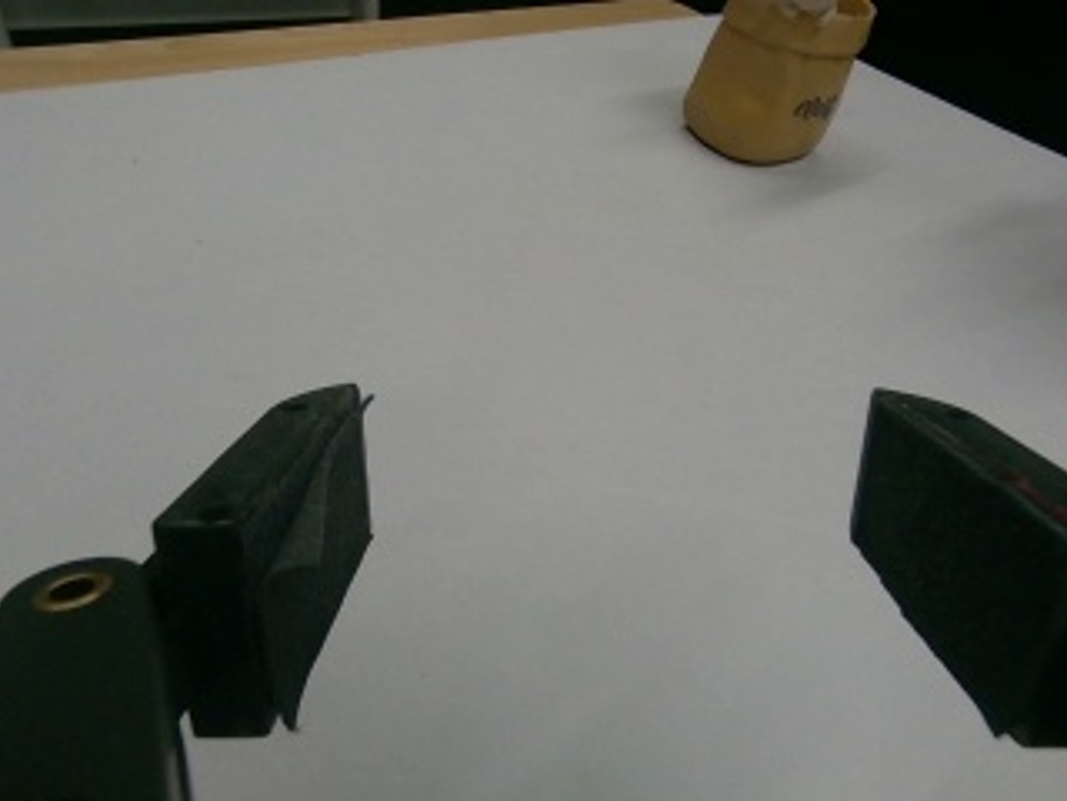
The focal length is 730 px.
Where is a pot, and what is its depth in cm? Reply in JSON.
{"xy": [778, 85], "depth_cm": 36.6}
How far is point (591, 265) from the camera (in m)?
0.30
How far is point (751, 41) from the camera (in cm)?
36.2
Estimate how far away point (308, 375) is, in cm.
23.1
